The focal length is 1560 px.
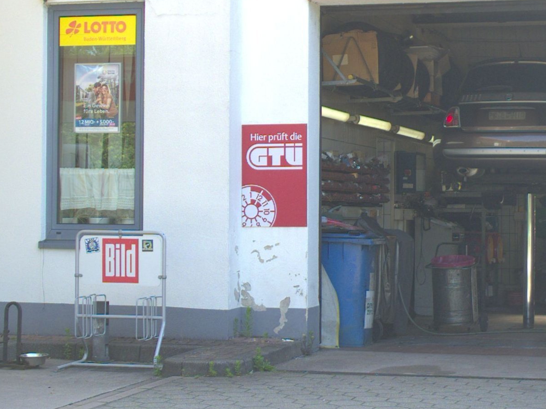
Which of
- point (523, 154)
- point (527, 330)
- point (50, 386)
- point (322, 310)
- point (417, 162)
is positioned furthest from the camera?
point (417, 162)

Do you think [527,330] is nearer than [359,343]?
No

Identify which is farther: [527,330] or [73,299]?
[527,330]

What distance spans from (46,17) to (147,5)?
3.22ft

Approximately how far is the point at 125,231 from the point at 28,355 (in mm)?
1376

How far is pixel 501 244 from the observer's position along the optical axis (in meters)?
19.9

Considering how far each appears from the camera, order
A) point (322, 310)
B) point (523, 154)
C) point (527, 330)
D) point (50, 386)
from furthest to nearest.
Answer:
point (527, 330), point (523, 154), point (322, 310), point (50, 386)

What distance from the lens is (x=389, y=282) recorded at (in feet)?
48.4

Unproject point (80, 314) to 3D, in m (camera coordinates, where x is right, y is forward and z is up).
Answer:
(-1.73, 13.99, -0.99)

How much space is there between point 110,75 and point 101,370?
2.81 metres

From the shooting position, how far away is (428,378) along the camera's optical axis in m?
12.2

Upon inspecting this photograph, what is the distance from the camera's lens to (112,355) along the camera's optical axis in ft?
43.3

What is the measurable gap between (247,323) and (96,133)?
2188 mm

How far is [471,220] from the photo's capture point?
20.0 meters

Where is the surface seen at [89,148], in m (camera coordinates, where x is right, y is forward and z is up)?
(-1.70, 14.44, 0.51)

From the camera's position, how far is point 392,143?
1834 cm

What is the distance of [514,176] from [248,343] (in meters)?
4.21

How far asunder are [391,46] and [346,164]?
1225mm

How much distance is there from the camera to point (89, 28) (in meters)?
14.1

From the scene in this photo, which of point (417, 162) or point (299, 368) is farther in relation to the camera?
point (417, 162)

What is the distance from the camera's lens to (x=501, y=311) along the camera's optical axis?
1981 centimetres

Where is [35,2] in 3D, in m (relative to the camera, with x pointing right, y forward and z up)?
(-2.15, 14.14, 1.82)

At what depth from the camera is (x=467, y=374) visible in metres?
12.3
